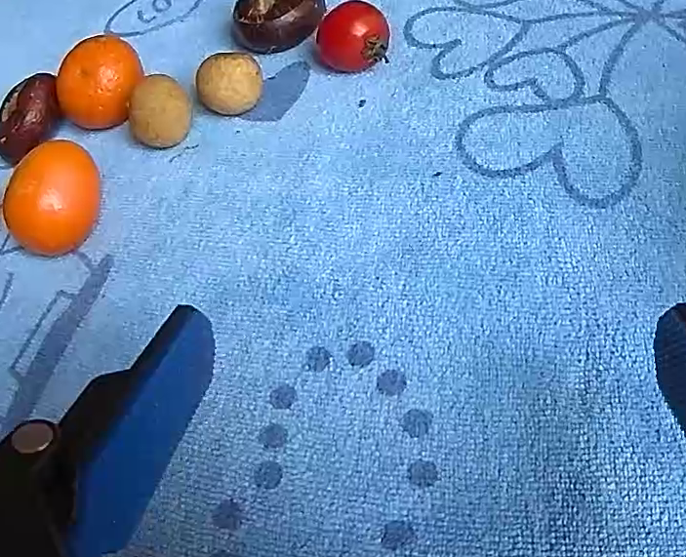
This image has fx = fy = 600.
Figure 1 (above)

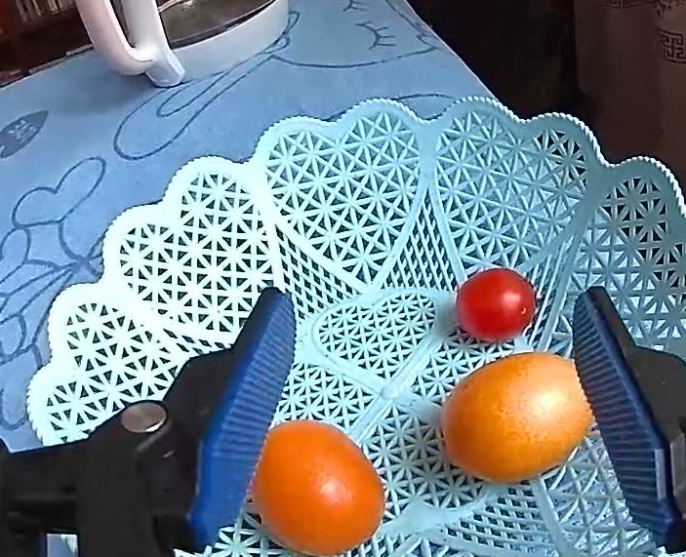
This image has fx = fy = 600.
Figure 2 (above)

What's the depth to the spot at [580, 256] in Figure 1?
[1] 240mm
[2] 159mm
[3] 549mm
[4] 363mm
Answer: 2
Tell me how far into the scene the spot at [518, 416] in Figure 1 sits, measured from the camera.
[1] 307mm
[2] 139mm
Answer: 2
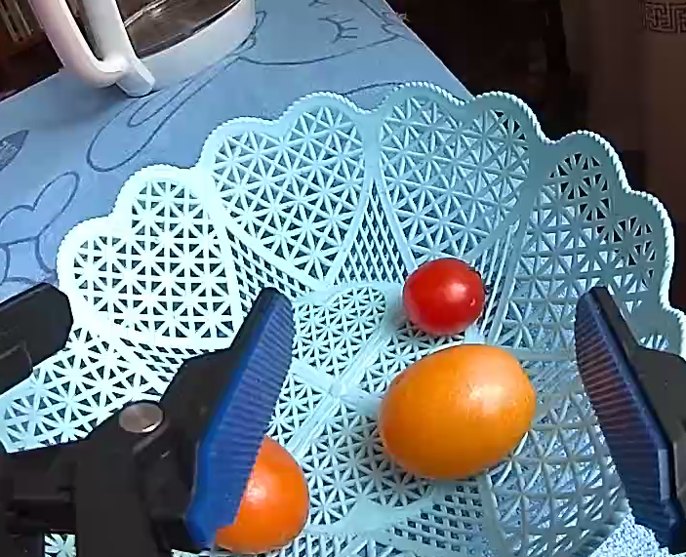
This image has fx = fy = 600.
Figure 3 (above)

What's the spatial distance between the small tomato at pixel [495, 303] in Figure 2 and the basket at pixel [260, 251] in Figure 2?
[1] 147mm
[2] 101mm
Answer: 2
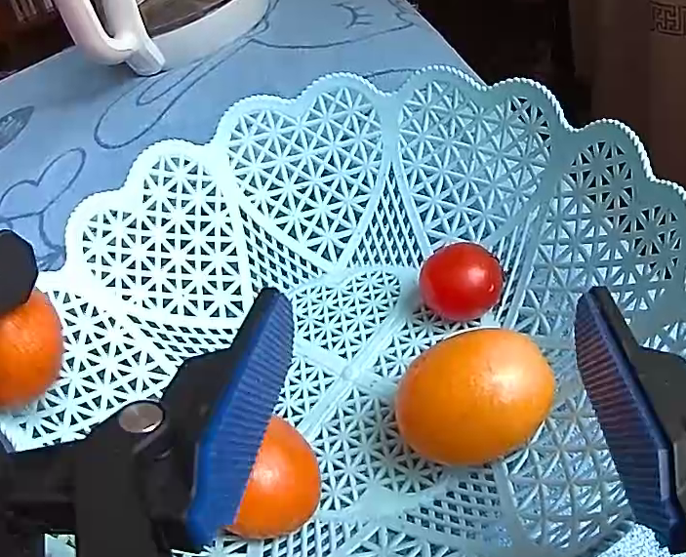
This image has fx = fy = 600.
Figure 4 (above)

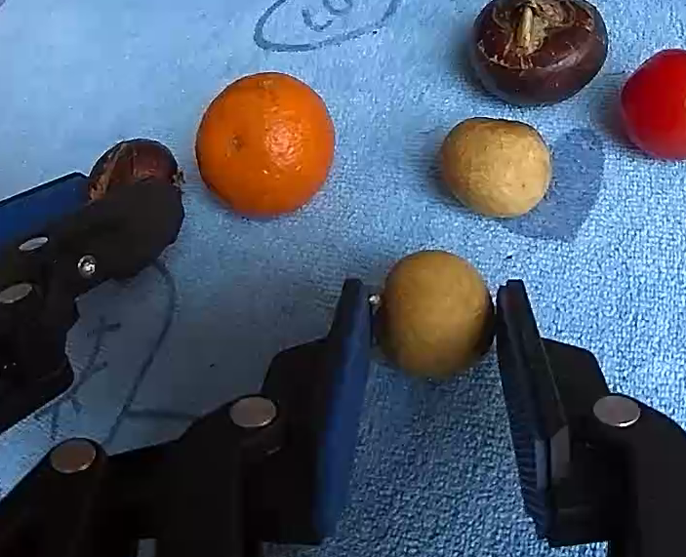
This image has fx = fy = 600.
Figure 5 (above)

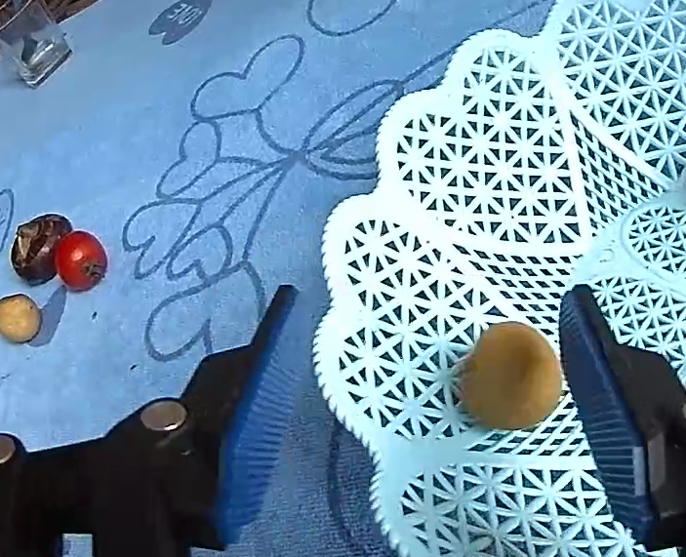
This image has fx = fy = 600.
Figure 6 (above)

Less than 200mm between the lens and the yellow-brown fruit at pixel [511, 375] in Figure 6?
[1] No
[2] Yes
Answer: 2
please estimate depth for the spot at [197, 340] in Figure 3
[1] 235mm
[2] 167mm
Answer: 1
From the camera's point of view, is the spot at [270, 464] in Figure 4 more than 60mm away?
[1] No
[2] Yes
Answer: 2
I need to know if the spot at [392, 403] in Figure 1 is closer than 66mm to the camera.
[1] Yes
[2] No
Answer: 2
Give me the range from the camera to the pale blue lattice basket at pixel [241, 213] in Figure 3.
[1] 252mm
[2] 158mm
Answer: 1
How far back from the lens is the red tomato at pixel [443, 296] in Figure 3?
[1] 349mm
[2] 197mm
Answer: 2
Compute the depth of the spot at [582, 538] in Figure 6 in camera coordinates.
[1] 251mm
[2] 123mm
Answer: 2
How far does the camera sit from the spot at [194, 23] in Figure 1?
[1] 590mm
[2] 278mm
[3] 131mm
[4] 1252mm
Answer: 2
